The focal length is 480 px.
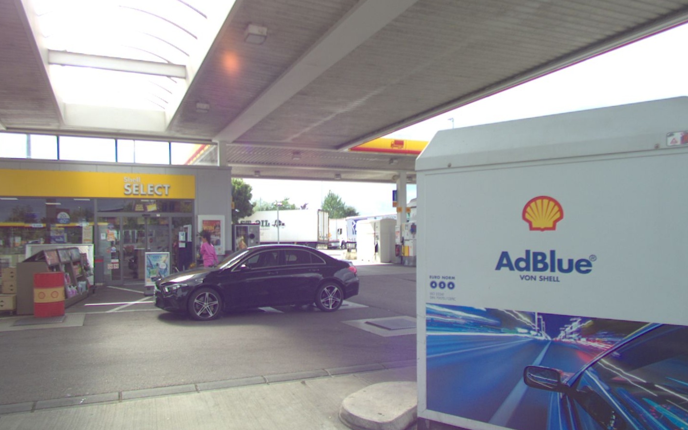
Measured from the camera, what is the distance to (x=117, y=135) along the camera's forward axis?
52.0 feet

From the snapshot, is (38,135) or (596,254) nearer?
(596,254)

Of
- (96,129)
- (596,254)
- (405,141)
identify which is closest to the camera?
(596,254)

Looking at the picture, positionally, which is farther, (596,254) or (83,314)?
(83,314)

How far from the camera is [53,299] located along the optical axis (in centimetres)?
925

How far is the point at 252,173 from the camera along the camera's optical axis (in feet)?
85.4

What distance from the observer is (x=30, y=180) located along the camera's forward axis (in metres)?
14.1

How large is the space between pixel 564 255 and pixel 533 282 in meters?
0.25

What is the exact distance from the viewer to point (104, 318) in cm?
941

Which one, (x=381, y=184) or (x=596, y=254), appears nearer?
(x=596, y=254)

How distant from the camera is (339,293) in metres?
10.6

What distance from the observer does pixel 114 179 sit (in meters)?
15.2

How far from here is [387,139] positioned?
20.6 meters

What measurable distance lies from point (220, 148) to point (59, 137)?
17.2 feet

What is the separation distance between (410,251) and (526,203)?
882 inches

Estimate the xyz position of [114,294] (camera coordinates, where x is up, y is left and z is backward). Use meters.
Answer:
(-2.23, 6.63, -13.34)

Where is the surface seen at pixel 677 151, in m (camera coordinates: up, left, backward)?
(0.35, -1.87, -2.97)

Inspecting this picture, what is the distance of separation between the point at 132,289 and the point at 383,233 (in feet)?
51.8

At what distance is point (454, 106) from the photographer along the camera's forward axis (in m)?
3.44

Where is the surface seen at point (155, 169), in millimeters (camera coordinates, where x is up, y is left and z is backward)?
(1526, 6413, -15926)

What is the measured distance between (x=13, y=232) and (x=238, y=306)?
16.9 metres

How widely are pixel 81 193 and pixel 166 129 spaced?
3.40 meters

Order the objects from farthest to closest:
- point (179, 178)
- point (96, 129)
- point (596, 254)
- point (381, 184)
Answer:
point (381, 184)
point (179, 178)
point (96, 129)
point (596, 254)
